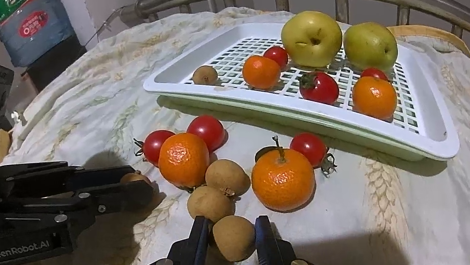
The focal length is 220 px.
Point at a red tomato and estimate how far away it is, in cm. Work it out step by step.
Pixel: (207, 127)
Opposite edges: (194, 119), (222, 144)
Span in pixels = √((222 - 194)² + (144 - 119)²) = 38 px
Physical span ≈ 3.0 cm
Distance from the camera = focal length × physical span / span in pixels = 220 × 3.0 / 38 = 17.4 cm
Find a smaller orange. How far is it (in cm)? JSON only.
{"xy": [262, 72], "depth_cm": 19.5}
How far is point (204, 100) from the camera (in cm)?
18.4
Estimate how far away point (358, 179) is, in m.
0.138
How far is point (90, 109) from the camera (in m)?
0.291
